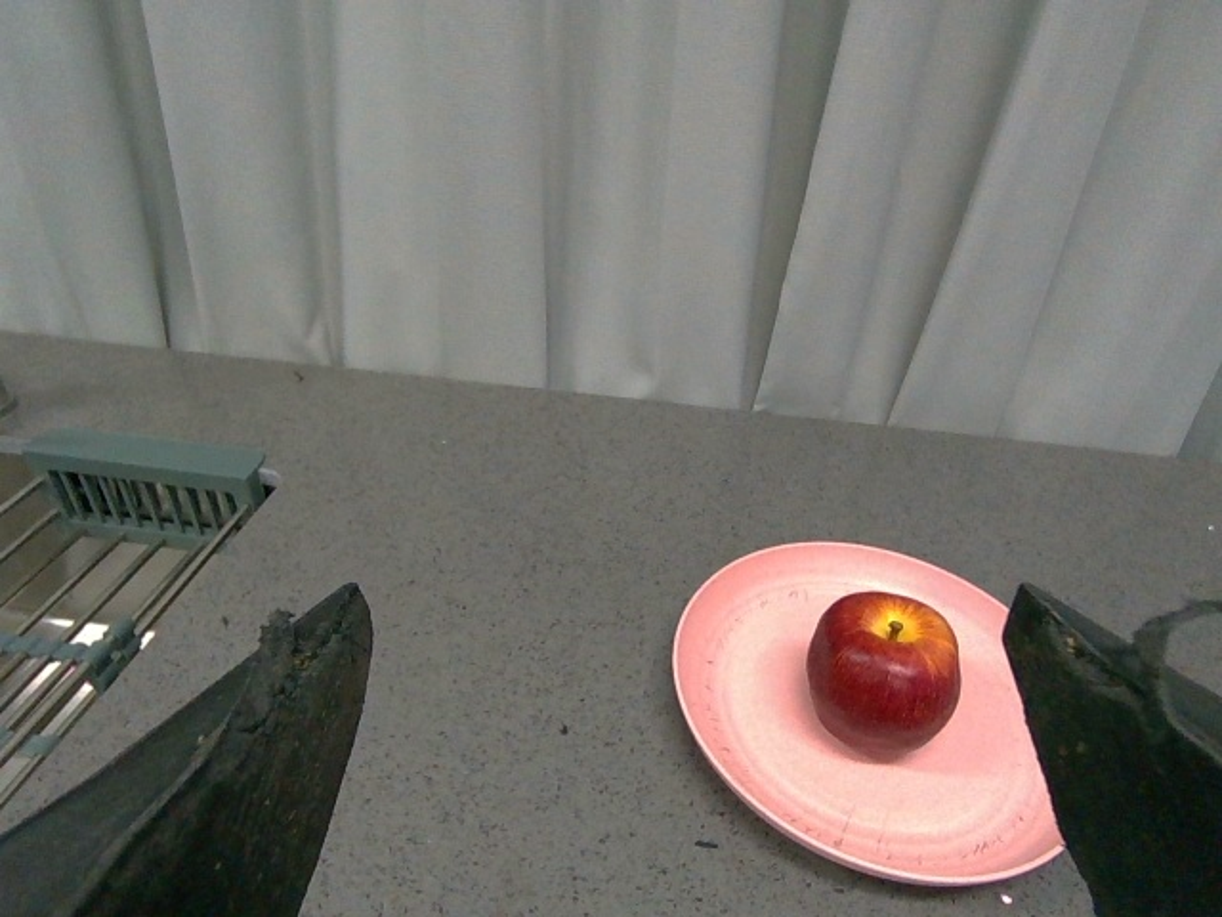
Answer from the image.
(1) Would the apple be cut away before the middle if you cropped the photo bit by bit from its left side?
Solution: no
(2) Should a planner that only sees the left half of the picture be able to grasp the apple?
Solution: no
